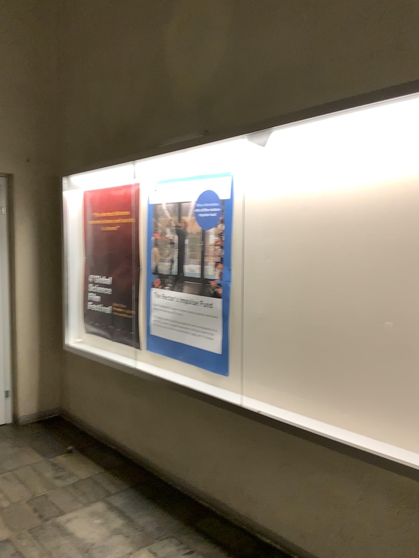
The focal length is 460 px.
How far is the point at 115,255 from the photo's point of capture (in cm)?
351

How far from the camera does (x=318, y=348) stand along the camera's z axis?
7.19ft

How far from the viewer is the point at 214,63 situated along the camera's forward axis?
2715mm

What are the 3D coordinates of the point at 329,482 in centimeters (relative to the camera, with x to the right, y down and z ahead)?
(57, 99, 220)

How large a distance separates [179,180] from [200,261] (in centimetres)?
54

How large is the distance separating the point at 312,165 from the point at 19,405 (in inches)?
134

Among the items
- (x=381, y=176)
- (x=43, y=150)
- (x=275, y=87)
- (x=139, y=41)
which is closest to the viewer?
(x=381, y=176)

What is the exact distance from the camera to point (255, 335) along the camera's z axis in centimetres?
249

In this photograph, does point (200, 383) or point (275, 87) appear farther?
point (200, 383)

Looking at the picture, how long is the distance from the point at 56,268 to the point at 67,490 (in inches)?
77.0

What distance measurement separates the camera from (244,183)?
250 cm

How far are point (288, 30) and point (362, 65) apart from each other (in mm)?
500

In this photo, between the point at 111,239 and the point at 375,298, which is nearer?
the point at 375,298

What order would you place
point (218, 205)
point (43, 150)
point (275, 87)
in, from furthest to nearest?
1. point (43, 150)
2. point (218, 205)
3. point (275, 87)

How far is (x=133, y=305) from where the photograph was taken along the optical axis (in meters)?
3.37

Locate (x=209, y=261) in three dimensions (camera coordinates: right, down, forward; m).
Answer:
(0.01, -0.07, 2.72)

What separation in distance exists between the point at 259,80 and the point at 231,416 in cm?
186

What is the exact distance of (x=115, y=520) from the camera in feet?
8.84

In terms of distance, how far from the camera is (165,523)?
268cm

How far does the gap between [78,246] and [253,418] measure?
2.25m

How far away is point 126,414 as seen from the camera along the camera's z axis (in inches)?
140

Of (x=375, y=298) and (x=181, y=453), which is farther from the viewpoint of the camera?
(x=181, y=453)

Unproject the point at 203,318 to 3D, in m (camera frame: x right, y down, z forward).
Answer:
(-0.03, 0.27, 2.78)
